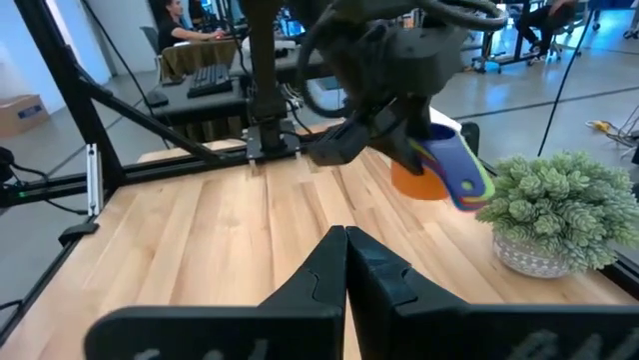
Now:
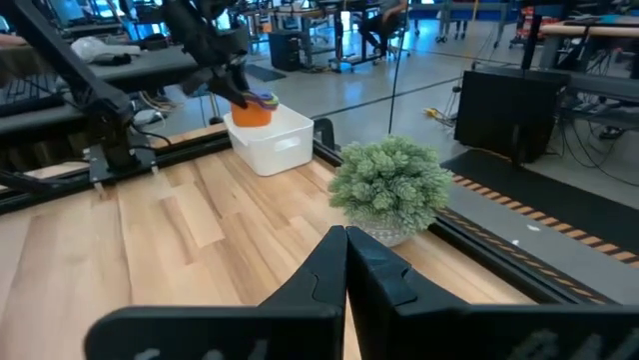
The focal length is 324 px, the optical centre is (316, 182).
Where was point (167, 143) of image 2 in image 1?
[307, 131]
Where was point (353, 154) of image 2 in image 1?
[515, 167]
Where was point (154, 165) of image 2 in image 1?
[298, 150]
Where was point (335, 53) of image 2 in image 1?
[482, 51]
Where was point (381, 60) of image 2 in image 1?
[539, 60]
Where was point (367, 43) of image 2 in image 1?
[524, 40]
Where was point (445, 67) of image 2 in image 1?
[633, 70]
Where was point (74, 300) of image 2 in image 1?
[229, 255]
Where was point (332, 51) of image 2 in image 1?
[478, 49]
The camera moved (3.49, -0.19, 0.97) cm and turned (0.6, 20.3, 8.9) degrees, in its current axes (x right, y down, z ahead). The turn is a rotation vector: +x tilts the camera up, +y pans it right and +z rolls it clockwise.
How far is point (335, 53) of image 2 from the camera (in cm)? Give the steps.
In image 1: (482, 51)
Lens distortion: small
With the camera's turn undone = (482, 51) rotated by (-0.6, -20.3, -8.9) degrees = (336, 54)
Shift in x = 336 - 335 = 1 px, too small to triangulate
Estimated depth ≈ 510.3 cm
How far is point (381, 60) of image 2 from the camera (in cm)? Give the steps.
In image 1: (539, 60)
Lens distortion: small
With the camera's turn undone = (539, 60) rotated by (-0.6, -20.3, -8.9) degrees = (381, 61)
Shift in y = 61 - 60 = 1 px, too small to triangulate
Estimated depth ≈ 537.7 cm
